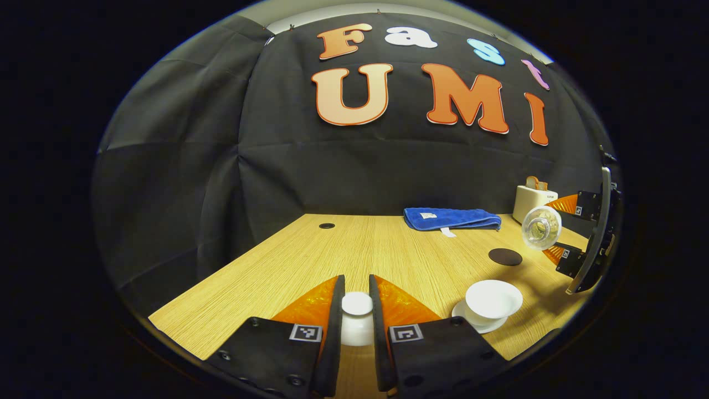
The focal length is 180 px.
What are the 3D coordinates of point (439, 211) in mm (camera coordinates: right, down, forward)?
(326, 38, 628)

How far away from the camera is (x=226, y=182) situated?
0.577 meters

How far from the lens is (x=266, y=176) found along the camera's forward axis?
674 millimetres

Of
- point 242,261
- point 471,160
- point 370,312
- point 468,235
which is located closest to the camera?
point 370,312

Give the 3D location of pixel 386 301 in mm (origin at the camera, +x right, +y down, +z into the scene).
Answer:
(21, 73, 99)

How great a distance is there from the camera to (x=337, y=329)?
0.069m

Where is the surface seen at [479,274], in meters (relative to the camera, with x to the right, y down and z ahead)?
(0.252, 0.164, 0.266)

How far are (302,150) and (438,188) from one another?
55.3cm

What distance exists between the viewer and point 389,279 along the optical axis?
29.7cm

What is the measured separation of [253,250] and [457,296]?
18.24 inches

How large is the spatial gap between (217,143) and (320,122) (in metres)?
0.418

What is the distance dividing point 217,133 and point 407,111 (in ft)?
2.364

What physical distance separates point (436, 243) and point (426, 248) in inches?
2.02

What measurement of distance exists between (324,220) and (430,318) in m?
0.614

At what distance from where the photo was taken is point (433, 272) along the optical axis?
1.009 feet

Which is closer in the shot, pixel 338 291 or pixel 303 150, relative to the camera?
pixel 338 291

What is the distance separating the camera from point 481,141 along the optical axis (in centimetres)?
50.7

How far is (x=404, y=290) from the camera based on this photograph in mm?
260

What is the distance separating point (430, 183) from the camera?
627 mm

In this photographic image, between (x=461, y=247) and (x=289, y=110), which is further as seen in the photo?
(x=289, y=110)

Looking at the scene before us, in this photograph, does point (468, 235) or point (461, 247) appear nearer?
point (461, 247)

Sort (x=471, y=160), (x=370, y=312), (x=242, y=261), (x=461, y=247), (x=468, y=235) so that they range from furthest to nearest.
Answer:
(x=471, y=160) > (x=468, y=235) > (x=461, y=247) > (x=242, y=261) > (x=370, y=312)

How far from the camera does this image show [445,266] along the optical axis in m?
0.322
